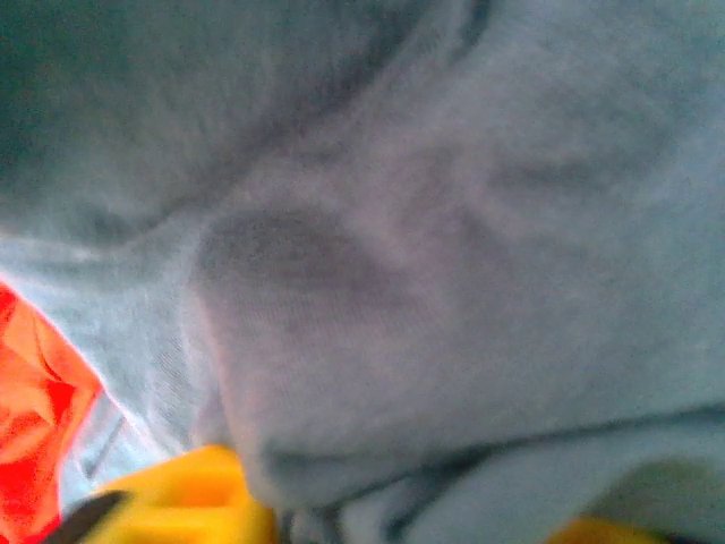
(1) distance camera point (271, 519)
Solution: 6.7 cm
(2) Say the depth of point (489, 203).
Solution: 6.9 cm
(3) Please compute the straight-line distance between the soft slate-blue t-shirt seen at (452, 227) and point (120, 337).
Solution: 7.6 cm
